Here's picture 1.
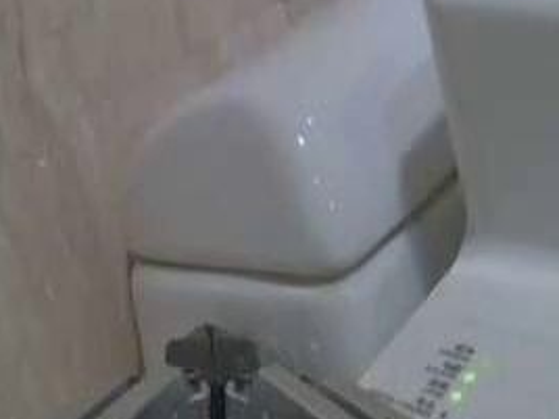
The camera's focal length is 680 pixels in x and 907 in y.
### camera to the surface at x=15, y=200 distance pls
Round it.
approx. 32 cm

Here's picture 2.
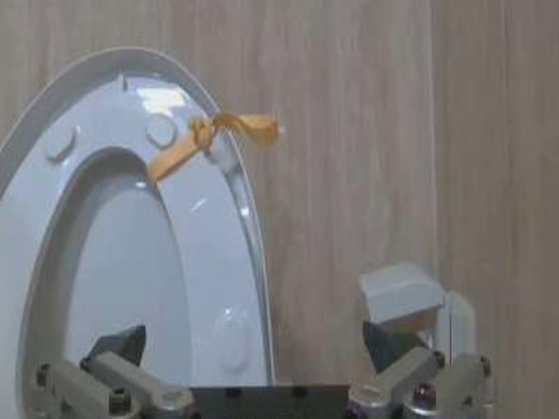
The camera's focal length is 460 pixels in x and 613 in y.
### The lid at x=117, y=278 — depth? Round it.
approx. 55 cm

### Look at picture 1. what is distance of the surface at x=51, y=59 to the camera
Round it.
approx. 34 cm

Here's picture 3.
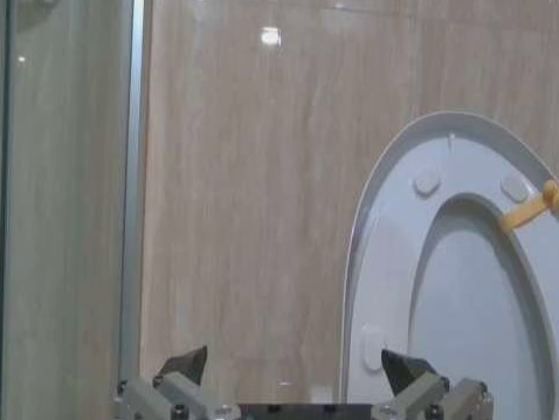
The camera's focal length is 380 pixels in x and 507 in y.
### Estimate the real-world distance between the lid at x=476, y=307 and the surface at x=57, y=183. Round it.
approx. 79 cm

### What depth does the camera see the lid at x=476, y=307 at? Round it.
approx. 55 cm

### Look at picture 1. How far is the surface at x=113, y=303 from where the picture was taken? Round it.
approx. 36 cm

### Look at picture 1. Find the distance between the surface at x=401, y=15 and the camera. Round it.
approx. 33 cm

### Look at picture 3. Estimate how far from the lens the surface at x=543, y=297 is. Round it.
approx. 51 cm

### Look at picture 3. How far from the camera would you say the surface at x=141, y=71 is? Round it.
approx. 80 cm

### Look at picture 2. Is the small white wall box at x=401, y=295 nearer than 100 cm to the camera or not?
yes

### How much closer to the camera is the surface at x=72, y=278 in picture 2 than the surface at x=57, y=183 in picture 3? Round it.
23 cm

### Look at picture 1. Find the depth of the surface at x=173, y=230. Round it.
approx. 34 cm

